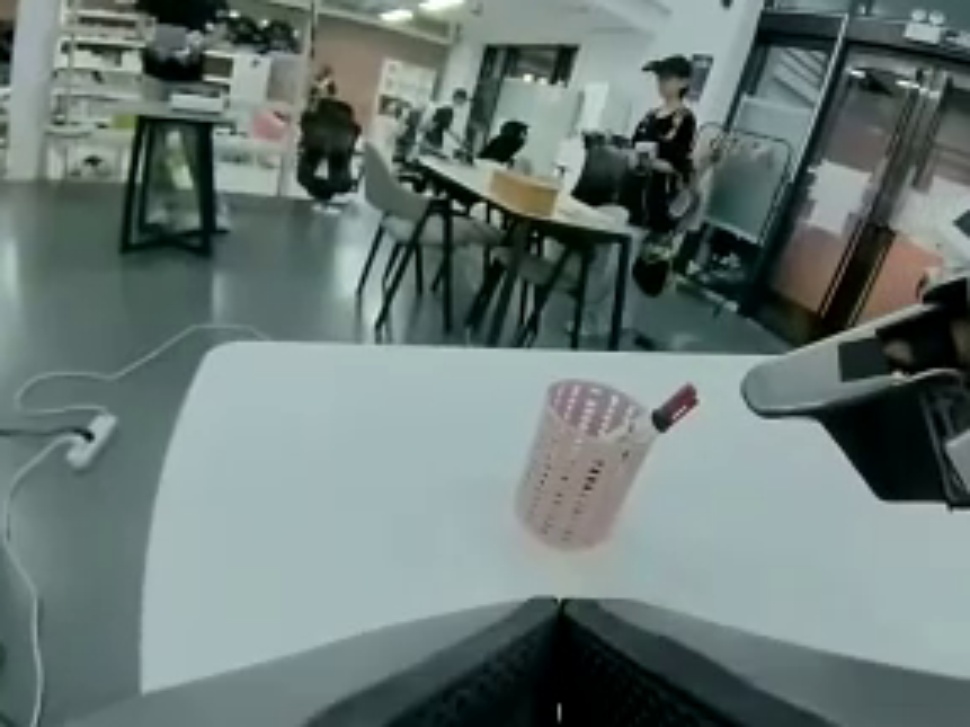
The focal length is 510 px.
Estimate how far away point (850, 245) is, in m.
3.68
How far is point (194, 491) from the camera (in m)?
0.30
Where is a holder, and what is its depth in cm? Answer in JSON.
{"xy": [576, 468], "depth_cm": 33.9}
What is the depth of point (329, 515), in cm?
32.8
